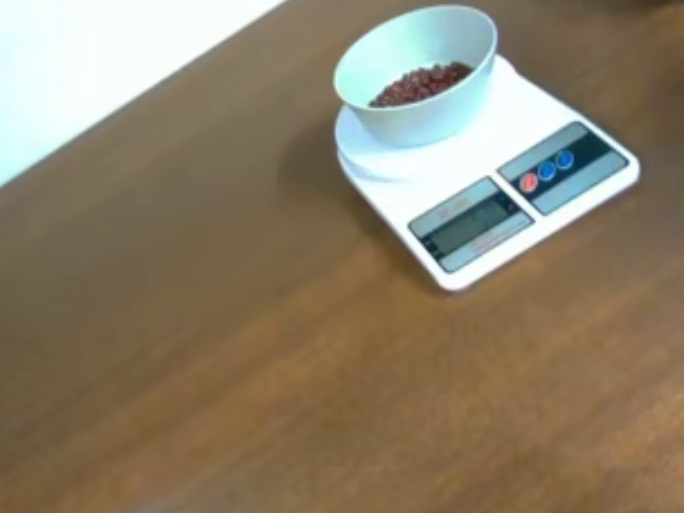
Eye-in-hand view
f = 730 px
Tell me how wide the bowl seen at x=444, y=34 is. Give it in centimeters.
Maybe 11.4 centimeters.

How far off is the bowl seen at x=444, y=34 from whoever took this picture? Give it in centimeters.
Somewhere near 55.9 centimeters.

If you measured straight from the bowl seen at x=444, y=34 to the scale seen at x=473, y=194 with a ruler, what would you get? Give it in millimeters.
My estimate is 140 millimeters.

